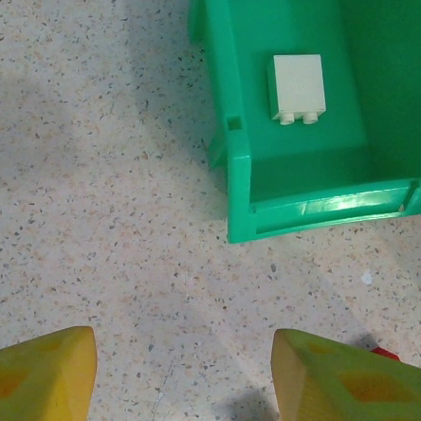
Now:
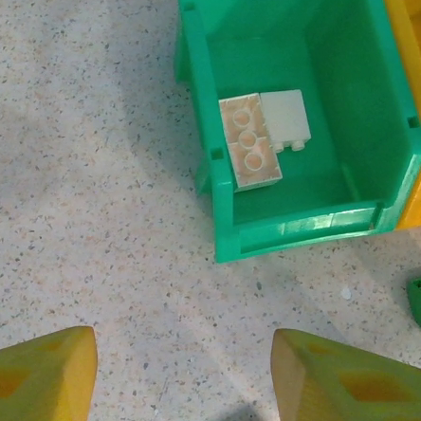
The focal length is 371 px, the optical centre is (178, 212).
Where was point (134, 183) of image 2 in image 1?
[141, 154]
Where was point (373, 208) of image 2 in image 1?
[405, 187]
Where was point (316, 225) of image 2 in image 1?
[340, 205]
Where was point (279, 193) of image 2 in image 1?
[299, 168]
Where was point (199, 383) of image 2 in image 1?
[206, 367]
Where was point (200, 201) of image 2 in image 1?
[213, 175]
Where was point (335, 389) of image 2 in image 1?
on the gripper
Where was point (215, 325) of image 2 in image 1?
[225, 308]
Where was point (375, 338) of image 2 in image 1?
[395, 326]
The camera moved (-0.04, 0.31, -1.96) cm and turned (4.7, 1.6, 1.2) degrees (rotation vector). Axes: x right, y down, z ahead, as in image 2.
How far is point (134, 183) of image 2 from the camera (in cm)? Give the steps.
Same point in image 1: (141, 154)
Lens distortion: small
With the camera's turn undone = (141, 154) rotated by (-4.7, -1.6, -1.2) degrees = (130, 186)
Parallax in x = 130 - 134 = -4 px, too small to triangulate
Estimated depth: about 26.9 cm
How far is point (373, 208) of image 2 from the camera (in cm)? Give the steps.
Same point in image 1: (405, 187)
Lens distortion: small
With the camera's turn undone = (405, 187) rotated by (-4.7, -1.6, -1.2) degrees = (390, 213)
Parallax in x = 390 - 373 = 17 px
Pixels from centre = 390 - 178 = 212 px
Depth = (focal length * move right - pixels from centre * move ahead) / parallax = (371 * (-0.04) - 212 * (-1.96)) / 17 = (-14.84 - (-415.52)) / 17 = 400.68 / 17 = 23.6 cm
